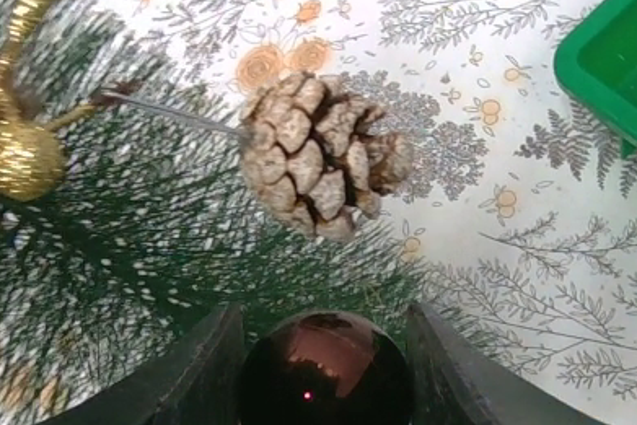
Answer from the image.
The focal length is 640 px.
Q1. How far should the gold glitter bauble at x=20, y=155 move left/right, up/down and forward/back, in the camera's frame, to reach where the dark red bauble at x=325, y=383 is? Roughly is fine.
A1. 5 centimetres right / 4 centimetres down / 2 centimetres forward

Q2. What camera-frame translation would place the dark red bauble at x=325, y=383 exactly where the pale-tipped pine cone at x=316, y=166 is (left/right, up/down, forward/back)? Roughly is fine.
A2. 0 centimetres left / 4 centimetres up / 2 centimetres forward

